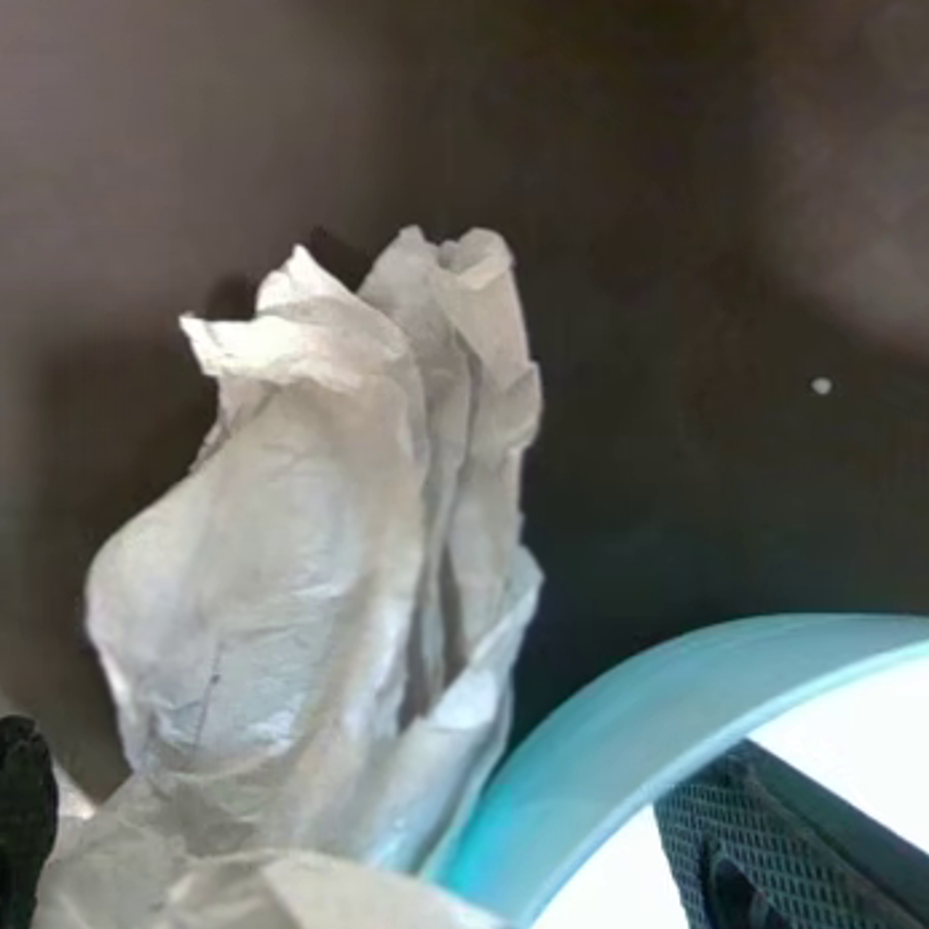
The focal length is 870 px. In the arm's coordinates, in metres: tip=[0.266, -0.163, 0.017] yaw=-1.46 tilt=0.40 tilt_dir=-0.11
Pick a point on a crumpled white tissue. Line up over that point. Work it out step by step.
Crumpled white tissue: pixel (317, 587)
Where the gripper would land: (337, 761)
Error right in the picture ≈ -0.002 m
Error up in the picture ≈ 0.018 m
Picture right, in the arm's axes = (cos(yaw), sin(yaw)) = (cos(-1.46), sin(-1.46)) = (0.111, -0.994)
Picture up, in the arm's axes = (-sin(yaw), cos(yaw)) = (0.994, 0.111)
Move = error right · picture right + error up · picture up = -0.002 · (0.111, -0.994) + 0.018 · (0.994, 0.111) = (0.018, 0.004) m
Target = tip + move = (0.266, -0.163) + (0.018, 0.004) = (0.284, -0.159) m
Distance to move = √(0.018² + 0.004²) = 0.018 m
Already lined up (within 0.02 m)? 0.018 < 0.02, so yes
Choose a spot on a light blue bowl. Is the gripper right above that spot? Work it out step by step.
Light blue bowl: pixel (689, 694)
Where the gripper would land: (337, 761)
Error right in the picture ≈ 0.039 m
Error up in the picture ≈ 0.008 m
Picture right, in the arm's axes = (cos(yaw), sin(yaw)) = (cos(-1.46), sin(-1.46)) = (0.111, -0.994)
Picture up, in the arm's axes = (-sin(yaw), cos(yaw)) = (0.994, 0.111)
Move = error right · picture right + error up · picture up = 0.039 · (0.111, -0.994) + 0.008 · (0.994, 0.111) = (0.012, -0.038) m
Target = tip + move = (0.266, -0.163) + (0.012, -0.038) = (0.278, -0.201) m
Distance to move = √(0.012² + (-0.038)²) = 0.040 m
Lined up (within 0.02 m)? 0.040 ≥ 0.02, so no
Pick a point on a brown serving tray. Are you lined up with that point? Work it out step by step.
Brown serving tray: pixel (156, 186)
Where the gripper would land: (337, 761)
Error right in the picture ≈ -0.023 m
Error up in the picture ≈ 0.067 m
Picture right, in the arm's axes = (cos(yaw), sin(yaw)) = (cos(-1.46), sin(-1.46)) = (0.111, -0.994)
Picture up, in the arm's axes = (-sin(yaw), cos(yaw)) = (0.994, 0.111)
Move = error right · picture right + error up · picture up = -0.023 · (0.111, -0.994) + 0.067 · (0.994, 0.111) = (0.064, 0.030) m
Target = tip + move = (0.266, -0.163) + (0.064, 0.030) = (0.330, -0.133) m
Distance to move = √(0.064² + 0.030²) = 0.071 m
Lined up (within 0.02 m)? 0.071 ≥ 0.02, so no
